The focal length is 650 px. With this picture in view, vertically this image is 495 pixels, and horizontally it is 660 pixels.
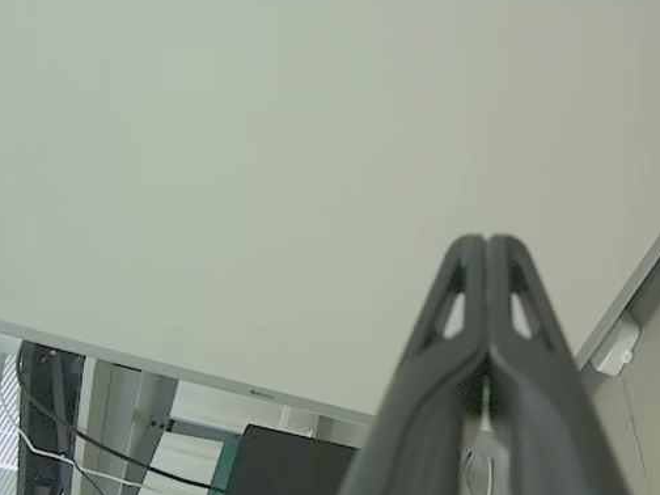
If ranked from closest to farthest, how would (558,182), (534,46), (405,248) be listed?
(534,46)
(558,182)
(405,248)

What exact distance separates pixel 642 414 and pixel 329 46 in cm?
63.6

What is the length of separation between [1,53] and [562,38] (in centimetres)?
59.2

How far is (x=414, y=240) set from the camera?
32.53 inches

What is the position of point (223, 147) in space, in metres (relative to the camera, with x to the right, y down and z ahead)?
(-0.120, -0.117, 0.786)

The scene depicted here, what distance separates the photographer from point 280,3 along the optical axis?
678mm

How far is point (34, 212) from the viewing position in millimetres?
874

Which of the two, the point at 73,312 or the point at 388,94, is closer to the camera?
the point at 388,94

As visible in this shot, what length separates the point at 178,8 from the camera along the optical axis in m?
0.699

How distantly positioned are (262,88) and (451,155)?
223 mm

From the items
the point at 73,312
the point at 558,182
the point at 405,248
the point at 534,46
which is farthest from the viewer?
the point at 73,312

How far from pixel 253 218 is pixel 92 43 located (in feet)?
0.837

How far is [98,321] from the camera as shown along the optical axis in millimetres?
972

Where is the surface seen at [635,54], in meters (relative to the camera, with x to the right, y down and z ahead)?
(0.330, -0.215, 0.644)

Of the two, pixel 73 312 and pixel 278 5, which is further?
pixel 73 312

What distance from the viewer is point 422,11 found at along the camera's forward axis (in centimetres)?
65.8

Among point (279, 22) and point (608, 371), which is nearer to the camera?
point (279, 22)

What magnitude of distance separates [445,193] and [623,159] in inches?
8.79

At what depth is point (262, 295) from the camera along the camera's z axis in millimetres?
911

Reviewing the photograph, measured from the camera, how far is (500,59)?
67.3 cm

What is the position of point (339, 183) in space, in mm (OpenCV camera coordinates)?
(12, -77, 794)

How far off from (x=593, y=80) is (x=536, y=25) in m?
0.094

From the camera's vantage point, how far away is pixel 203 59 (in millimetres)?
727
